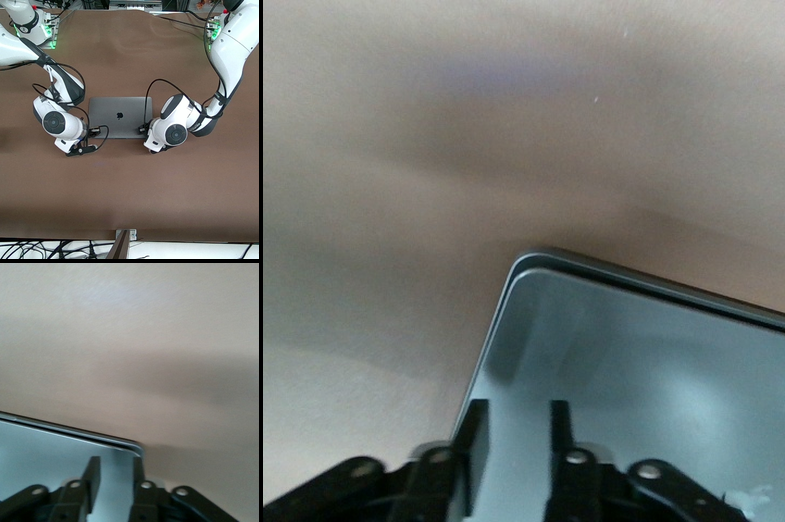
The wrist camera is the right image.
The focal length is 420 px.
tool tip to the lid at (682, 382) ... 7 cm.
